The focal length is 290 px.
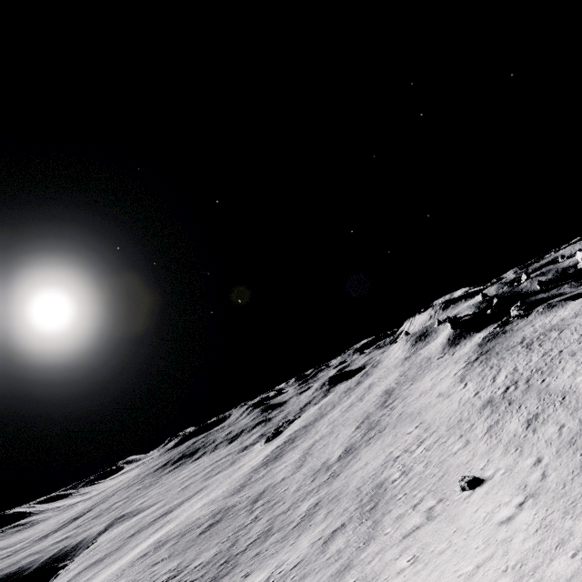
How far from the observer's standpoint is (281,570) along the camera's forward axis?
2291 cm

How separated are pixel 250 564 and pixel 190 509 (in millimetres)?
51547

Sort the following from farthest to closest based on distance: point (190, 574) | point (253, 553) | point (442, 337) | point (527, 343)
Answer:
point (442, 337), point (527, 343), point (190, 574), point (253, 553)

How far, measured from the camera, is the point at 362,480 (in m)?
30.4

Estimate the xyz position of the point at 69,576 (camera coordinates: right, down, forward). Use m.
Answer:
(-51.98, 66.92, 68.31)

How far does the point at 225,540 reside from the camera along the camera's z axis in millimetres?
34500

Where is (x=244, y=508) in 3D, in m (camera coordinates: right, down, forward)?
(-6.90, 32.09, 42.88)

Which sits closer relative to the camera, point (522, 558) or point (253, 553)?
point (522, 558)

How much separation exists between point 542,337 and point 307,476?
116 ft

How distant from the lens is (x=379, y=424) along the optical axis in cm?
4381

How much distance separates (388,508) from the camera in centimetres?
2211

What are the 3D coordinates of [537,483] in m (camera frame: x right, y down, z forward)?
(11.84, 9.22, 13.95)

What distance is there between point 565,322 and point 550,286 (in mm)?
47696

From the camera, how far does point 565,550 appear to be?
9.48 metres

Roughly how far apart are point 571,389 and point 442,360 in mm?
39429

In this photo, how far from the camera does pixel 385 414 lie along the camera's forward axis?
46.9 m

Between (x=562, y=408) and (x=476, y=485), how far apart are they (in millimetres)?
7645

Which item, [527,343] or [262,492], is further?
[262,492]

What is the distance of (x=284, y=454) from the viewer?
6662 cm

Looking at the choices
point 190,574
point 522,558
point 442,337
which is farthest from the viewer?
point 442,337

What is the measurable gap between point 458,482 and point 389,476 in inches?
427

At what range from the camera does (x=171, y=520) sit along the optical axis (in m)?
69.1

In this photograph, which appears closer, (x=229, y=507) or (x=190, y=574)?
(x=190, y=574)
